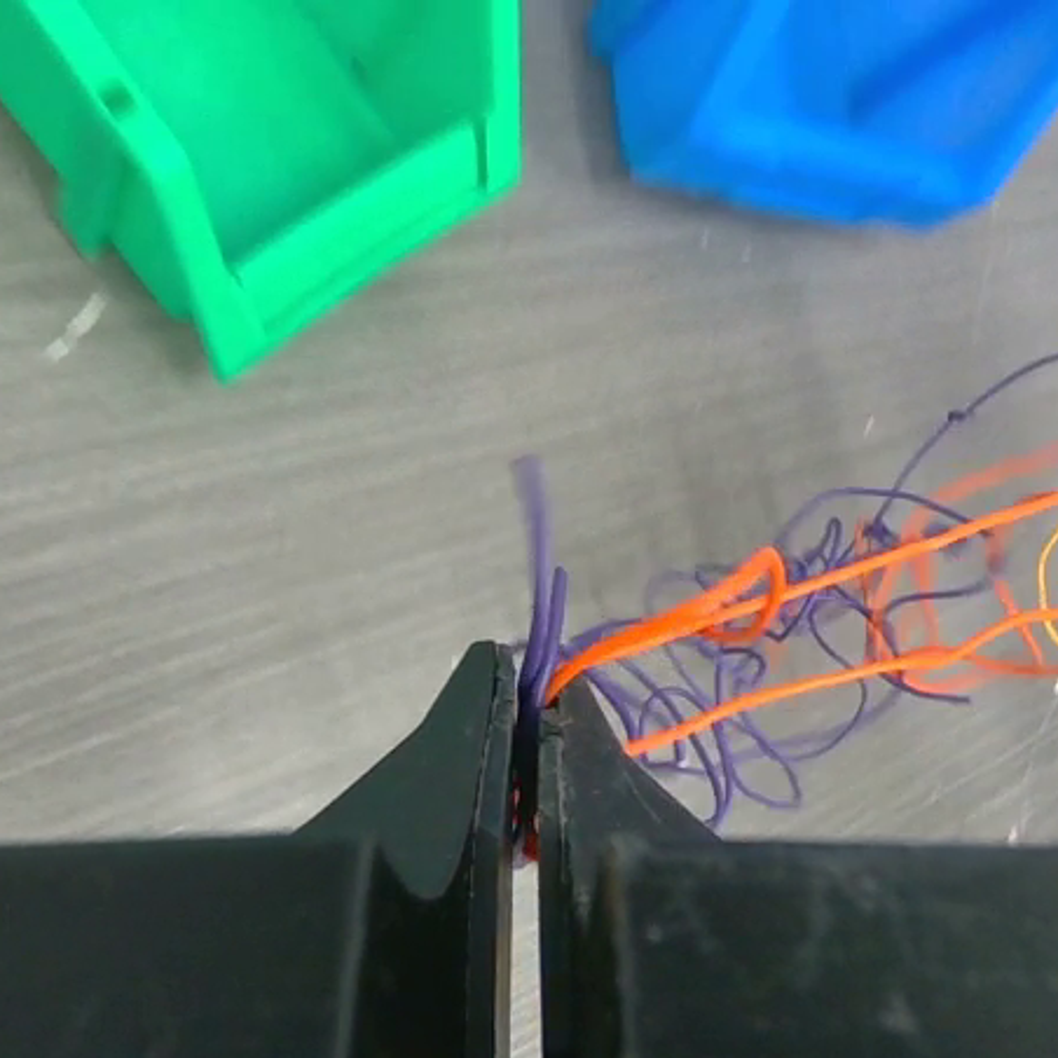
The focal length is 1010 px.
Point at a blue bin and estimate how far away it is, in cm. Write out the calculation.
Position in the image: (928, 118)
Opposite edges: (619, 113), (1052, 113)
Apparent span = 1052 - 619 = 433 px
Real span ≈ 16.5 cm
Distance = focal length × real span / apparent span = 1010 × 16.5 / 433 = 38.5 cm
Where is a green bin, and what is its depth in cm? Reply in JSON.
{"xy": [272, 139], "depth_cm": 32.2}
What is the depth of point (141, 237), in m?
0.26
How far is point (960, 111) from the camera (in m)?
0.40
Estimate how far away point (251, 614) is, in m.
0.30
